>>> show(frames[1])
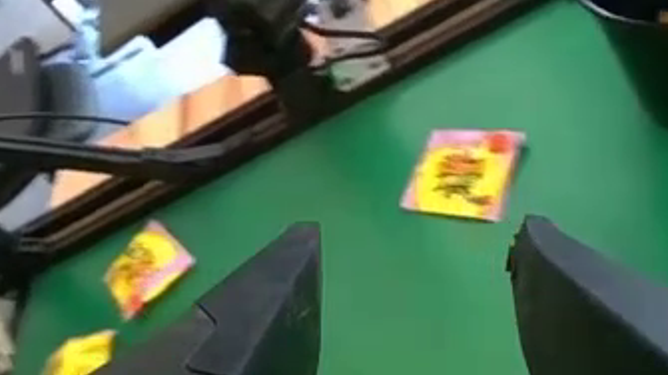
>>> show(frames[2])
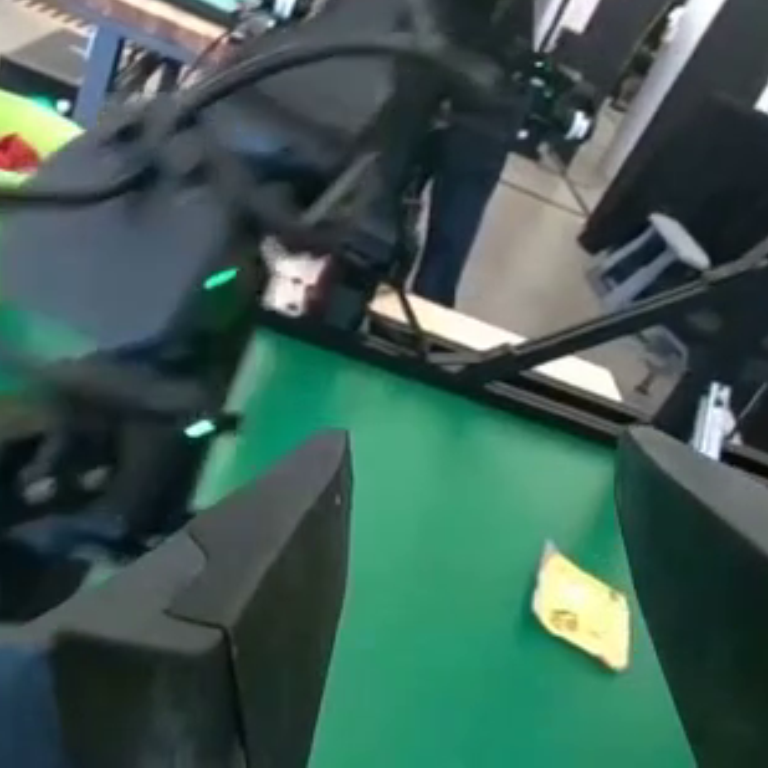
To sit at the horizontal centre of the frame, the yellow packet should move left.
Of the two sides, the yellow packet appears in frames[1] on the left.
